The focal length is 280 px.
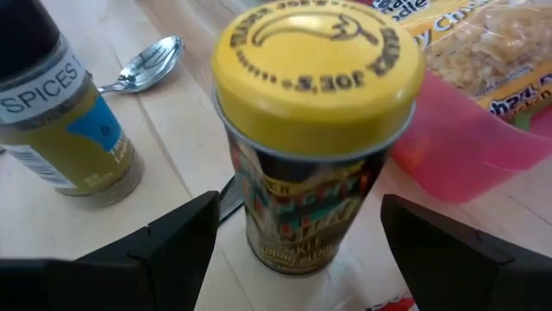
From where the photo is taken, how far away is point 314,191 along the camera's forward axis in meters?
0.072

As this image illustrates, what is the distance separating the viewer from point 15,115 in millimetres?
98

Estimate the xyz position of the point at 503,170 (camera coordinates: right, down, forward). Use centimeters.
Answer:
(9.6, 0.6, 11.8)

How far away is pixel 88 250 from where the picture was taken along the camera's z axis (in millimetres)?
143

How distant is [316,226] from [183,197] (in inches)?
3.74

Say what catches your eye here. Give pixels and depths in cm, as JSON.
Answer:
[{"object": "yellow-lidded seasoning can", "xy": [314, 130], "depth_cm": 5.1}]

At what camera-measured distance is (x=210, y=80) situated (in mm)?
220

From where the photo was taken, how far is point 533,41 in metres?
0.134

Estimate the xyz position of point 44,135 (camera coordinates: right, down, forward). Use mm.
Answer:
(-91, -9, 108)

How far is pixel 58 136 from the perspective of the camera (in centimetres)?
11.2

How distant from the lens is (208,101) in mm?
206

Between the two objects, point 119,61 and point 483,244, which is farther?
point 119,61

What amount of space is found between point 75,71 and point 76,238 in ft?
0.288

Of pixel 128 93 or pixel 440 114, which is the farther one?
pixel 128 93

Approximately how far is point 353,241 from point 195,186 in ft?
0.305

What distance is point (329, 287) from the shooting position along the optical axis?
0.430 ft

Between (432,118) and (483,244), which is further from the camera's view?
(432,118)

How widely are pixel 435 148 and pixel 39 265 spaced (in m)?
0.151
